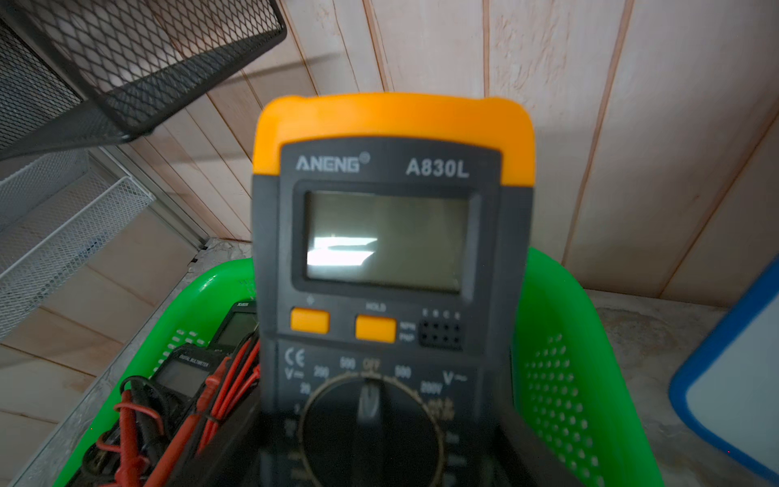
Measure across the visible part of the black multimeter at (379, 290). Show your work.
Real span ≈ 6.4 cm
Edges: (257, 290), (519, 290)
Span in the image = 519 - 257 = 262 px
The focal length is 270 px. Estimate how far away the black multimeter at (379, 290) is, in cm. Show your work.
Distance = focal length * real span / span in the image = 270 * 6.4 / 262 = 6.6 cm
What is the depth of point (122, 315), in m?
0.465
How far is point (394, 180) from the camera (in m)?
0.064
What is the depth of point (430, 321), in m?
0.066
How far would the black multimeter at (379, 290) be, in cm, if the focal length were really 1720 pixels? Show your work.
Distance = focal length * real span / span in the image = 1720 * 6.4 / 262 = 42.0 cm
